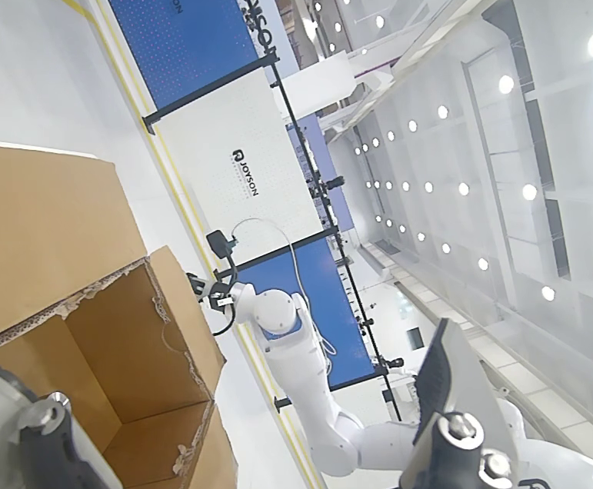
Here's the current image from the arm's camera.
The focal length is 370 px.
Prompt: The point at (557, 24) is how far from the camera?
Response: Roughly 493.0 cm.

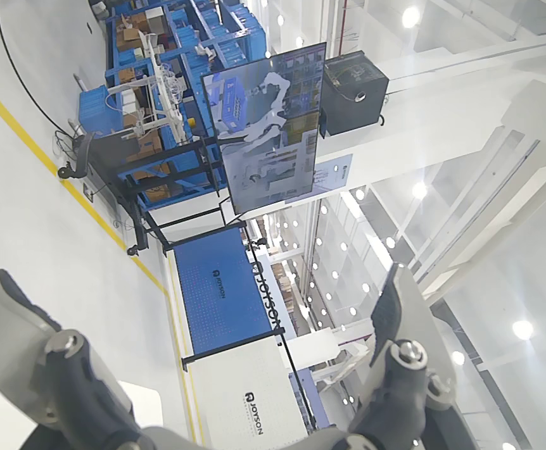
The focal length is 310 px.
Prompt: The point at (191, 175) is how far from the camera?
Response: Roughly 284.2 cm.

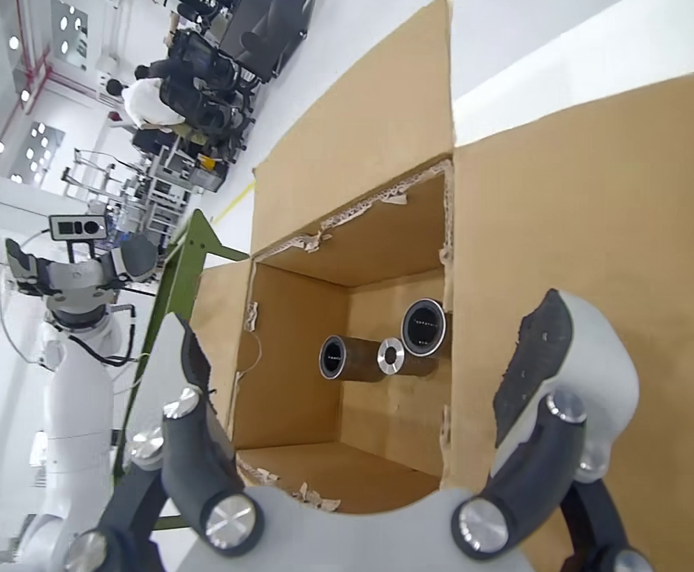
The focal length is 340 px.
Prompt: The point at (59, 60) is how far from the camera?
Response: Roughly 511.5 cm.

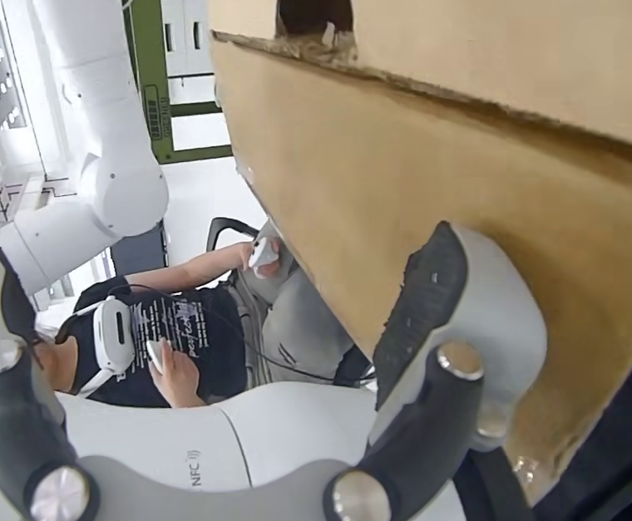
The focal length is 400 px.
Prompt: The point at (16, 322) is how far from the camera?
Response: Roughly 8.2 cm.

